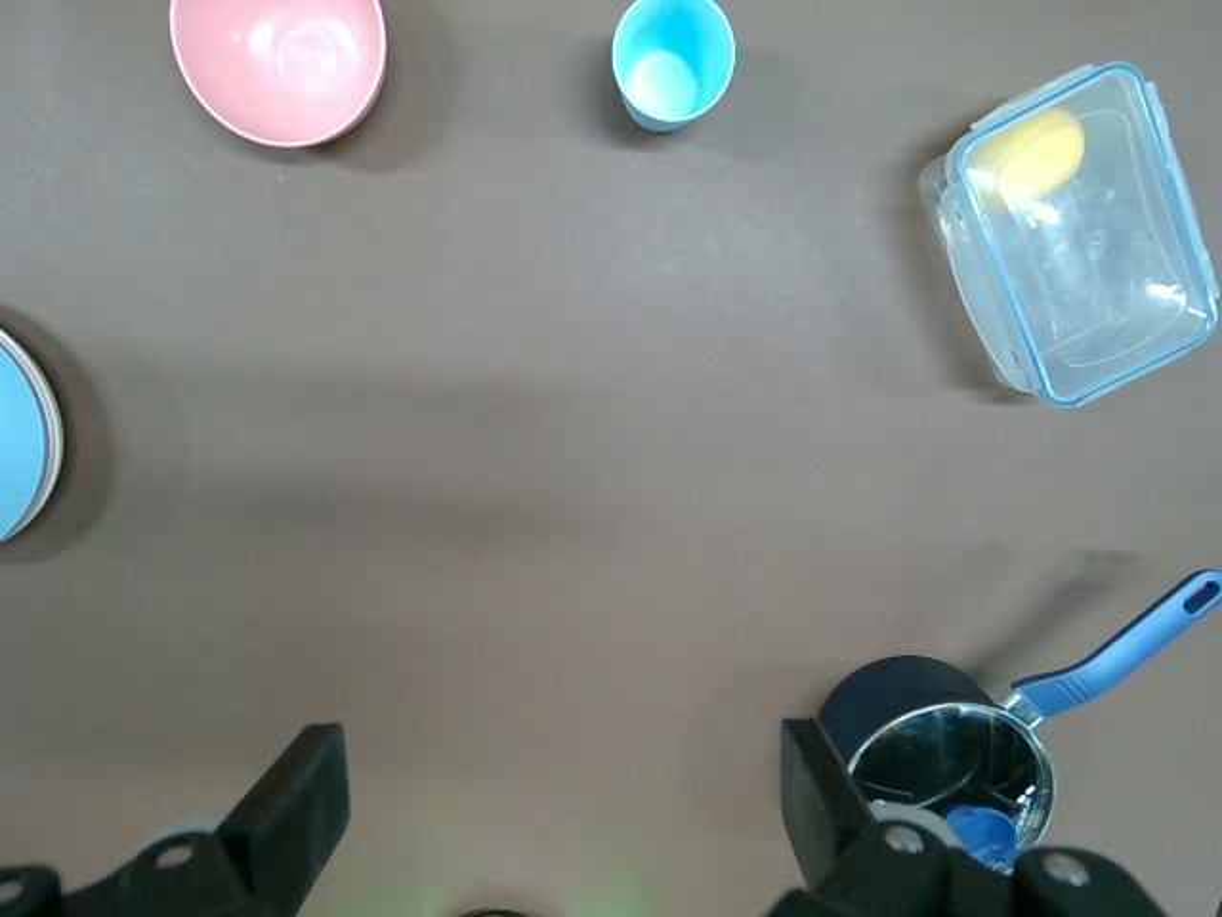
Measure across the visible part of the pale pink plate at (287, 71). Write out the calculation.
Real size ≈ 12.9 cm
Opposite edges: (184, 73), (382, 73)
Size in the image = 382 − 184 = 198 px
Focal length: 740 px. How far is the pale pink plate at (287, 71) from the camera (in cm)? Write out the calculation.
Depth = focal length × real size / size in the image = 740 × 12.9 / 198 = 48.2 cm
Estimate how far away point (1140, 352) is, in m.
0.518
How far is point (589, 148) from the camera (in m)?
0.541
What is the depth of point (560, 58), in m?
0.527
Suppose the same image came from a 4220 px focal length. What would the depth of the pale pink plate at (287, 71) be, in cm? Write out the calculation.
Depth = focal length × real size / size in the image = 4220 × 12.9 / 198 = 274.9 cm
